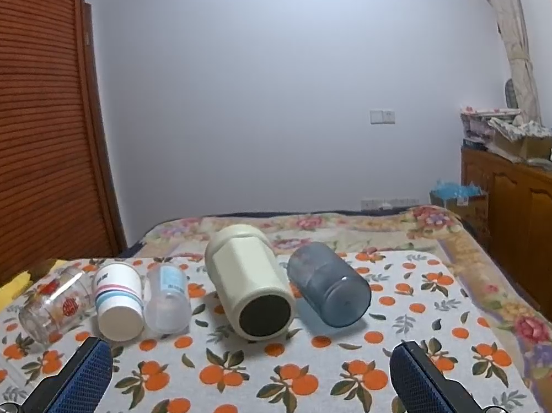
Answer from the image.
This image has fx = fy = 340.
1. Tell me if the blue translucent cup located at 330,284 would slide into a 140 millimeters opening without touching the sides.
Yes
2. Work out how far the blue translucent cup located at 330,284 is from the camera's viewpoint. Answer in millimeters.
343 millimeters
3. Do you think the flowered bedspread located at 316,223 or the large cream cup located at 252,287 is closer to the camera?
The large cream cup
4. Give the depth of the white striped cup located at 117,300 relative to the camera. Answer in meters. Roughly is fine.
0.35 meters
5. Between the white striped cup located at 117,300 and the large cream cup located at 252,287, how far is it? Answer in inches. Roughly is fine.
6 inches
